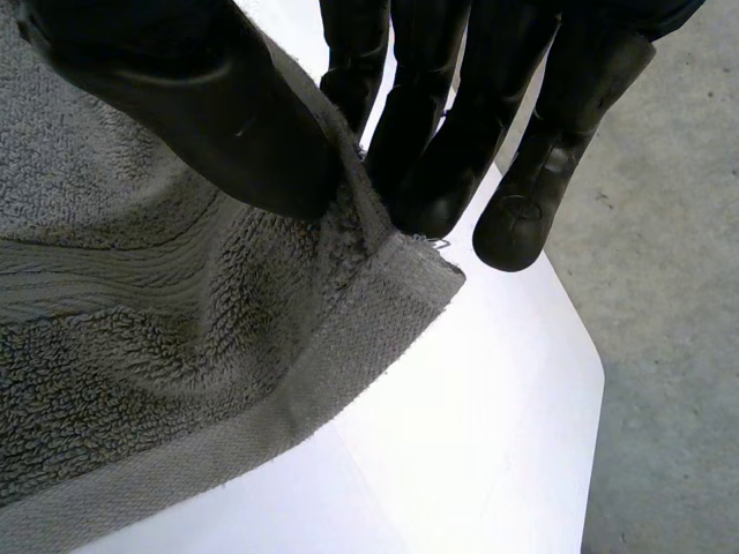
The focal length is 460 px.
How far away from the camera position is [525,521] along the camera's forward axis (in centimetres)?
35.9

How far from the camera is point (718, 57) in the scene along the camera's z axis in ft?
1.734

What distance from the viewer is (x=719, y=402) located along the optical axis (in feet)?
2.084

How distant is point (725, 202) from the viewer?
566 millimetres

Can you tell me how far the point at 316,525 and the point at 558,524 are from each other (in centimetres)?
28.6

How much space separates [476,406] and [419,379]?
2.90 inches

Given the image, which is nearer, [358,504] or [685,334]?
[358,504]

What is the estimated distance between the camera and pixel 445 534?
0.280m

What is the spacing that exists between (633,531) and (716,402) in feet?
0.927

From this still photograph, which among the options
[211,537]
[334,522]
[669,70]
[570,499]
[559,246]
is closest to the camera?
[211,537]

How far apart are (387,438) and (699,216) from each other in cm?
55.0

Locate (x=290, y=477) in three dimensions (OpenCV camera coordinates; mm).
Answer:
(-35, 97, 214)

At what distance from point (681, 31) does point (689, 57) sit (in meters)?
0.031

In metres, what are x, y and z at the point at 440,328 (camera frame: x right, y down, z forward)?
(0.060, 0.044, 0.363)

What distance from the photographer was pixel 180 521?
172 mm

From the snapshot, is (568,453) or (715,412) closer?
(568,453)

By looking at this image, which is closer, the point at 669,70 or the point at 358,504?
the point at 358,504

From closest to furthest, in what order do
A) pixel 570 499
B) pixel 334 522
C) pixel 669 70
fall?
pixel 334 522 < pixel 570 499 < pixel 669 70

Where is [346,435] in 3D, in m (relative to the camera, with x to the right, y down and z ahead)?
(-0.010, 0.090, 0.250)

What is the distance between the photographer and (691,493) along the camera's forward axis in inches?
27.19

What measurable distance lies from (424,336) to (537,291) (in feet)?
1.005

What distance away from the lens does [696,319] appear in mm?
620

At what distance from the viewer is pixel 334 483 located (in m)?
0.232
